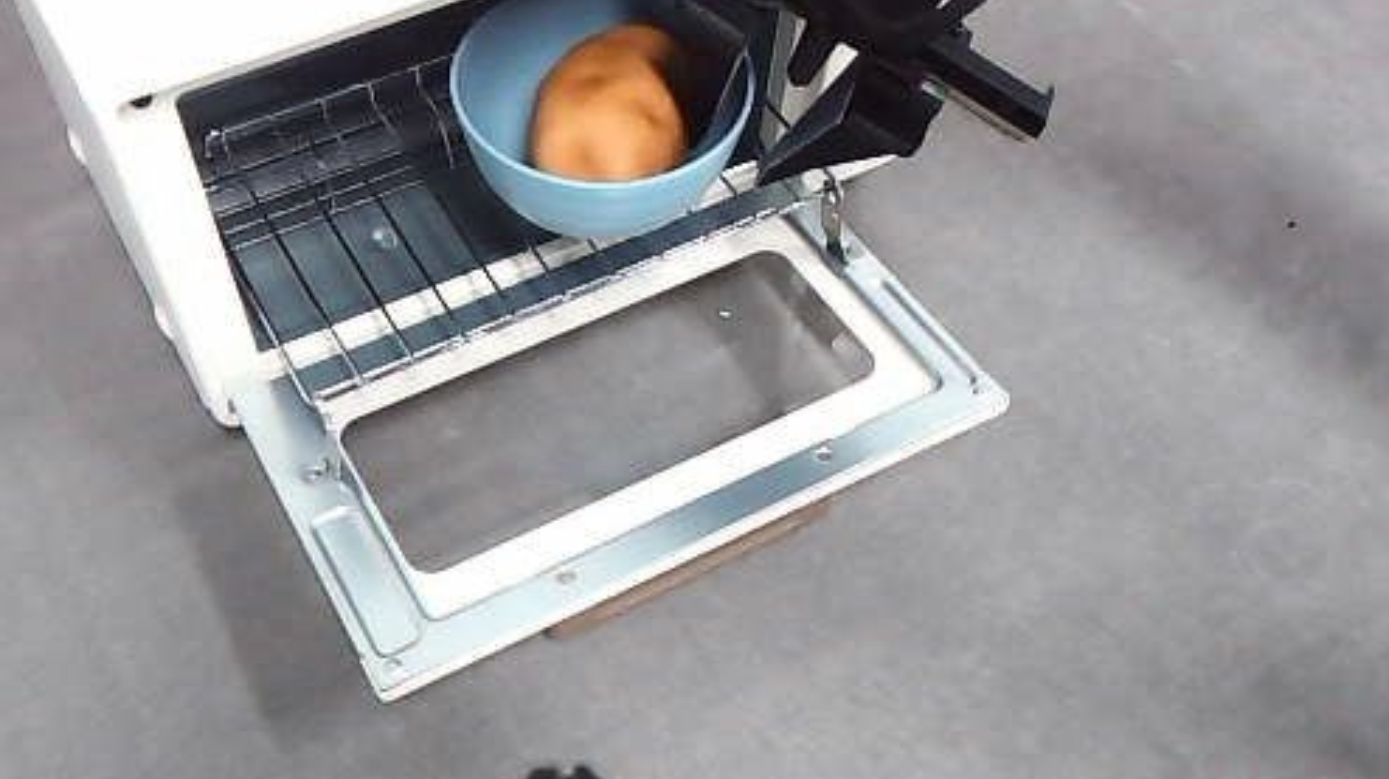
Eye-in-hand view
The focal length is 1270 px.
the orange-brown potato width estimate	2.2 inches
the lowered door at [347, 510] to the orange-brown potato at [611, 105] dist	7.6 inches
